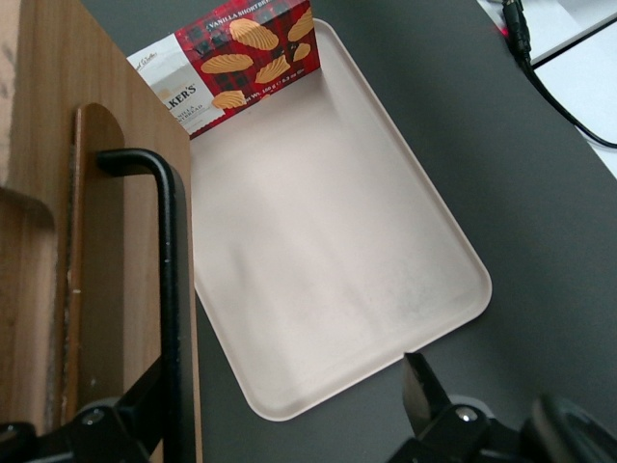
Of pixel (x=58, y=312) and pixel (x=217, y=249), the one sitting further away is pixel (x=217, y=249).
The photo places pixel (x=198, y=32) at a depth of 330 mm.
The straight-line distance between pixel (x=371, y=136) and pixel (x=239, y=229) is 177 mm.
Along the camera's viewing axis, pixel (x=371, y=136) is 410 mm out.
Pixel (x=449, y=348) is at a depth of 364 mm.
